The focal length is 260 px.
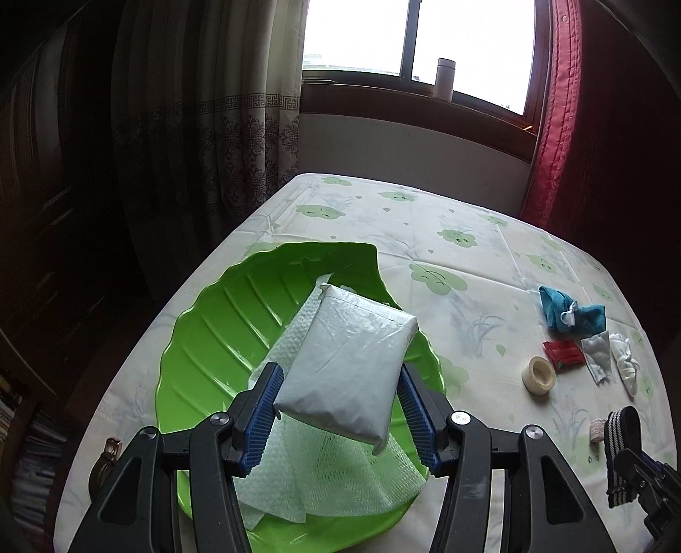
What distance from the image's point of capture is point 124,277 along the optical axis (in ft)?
3.102

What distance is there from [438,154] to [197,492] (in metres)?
0.929

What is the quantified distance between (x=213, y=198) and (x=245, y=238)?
0.693 meters

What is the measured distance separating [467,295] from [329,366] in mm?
211

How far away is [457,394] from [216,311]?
7.71 inches

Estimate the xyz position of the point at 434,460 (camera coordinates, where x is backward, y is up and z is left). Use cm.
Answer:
(-6.5, -4.9, -2.8)

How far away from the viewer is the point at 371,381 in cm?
10.5

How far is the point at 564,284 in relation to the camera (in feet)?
1.011

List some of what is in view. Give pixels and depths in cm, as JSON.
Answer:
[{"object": "green tray", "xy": [200, 332], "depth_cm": 16.6}, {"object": "white plastic-wrapped pack", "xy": [349, 366], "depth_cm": 11.0}]

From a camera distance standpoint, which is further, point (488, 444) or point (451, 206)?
point (451, 206)

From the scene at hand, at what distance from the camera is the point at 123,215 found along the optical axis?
0.782 metres

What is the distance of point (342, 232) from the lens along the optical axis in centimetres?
32.9

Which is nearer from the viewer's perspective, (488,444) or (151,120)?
(488,444)

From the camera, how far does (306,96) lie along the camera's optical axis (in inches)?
26.45

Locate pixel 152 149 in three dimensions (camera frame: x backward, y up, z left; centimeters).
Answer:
(-63.3, 53.2, 67.1)

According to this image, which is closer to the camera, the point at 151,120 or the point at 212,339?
the point at 212,339

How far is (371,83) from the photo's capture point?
0.669m

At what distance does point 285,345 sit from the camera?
0.180 m
